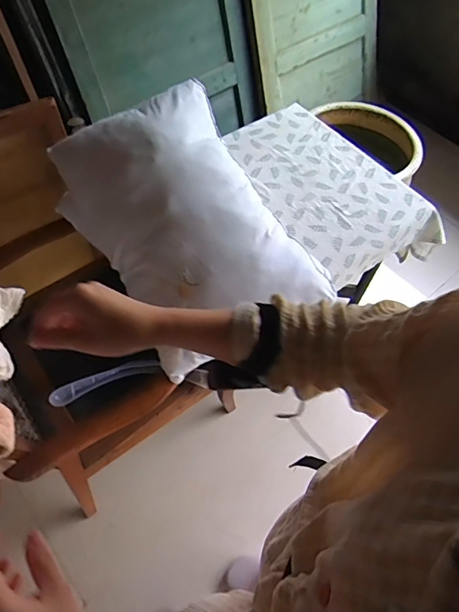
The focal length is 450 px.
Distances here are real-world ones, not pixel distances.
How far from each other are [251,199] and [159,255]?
0.823ft

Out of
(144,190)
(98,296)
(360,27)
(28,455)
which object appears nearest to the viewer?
(98,296)

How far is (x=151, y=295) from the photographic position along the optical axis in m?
0.98

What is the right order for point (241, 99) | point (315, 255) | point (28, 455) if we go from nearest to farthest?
1. point (28, 455)
2. point (315, 255)
3. point (241, 99)

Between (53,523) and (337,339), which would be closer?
(337,339)

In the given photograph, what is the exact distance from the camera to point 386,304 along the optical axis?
15.84 inches

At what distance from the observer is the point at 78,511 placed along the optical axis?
4.328 feet

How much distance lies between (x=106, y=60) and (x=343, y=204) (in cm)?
85.1

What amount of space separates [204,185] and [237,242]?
0.16m

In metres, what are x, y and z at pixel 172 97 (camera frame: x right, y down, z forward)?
(-0.143, -0.522, 1.123)

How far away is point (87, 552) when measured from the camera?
1.28 metres

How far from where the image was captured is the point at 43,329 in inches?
16.87

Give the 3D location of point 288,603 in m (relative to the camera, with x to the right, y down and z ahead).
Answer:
(0.055, 0.279, 0.420)

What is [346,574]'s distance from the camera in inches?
11.92

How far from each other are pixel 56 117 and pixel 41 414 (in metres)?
0.80

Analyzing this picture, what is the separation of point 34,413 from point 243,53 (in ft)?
4.96

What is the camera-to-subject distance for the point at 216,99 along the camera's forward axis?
1.80 metres

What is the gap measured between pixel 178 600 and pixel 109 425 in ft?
2.31

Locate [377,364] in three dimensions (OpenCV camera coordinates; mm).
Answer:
(124, 49, 377)

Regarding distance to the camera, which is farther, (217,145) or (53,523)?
(53,523)

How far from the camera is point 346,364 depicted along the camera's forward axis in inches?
15.56

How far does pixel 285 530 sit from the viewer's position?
1.987ft

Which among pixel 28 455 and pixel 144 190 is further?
pixel 144 190
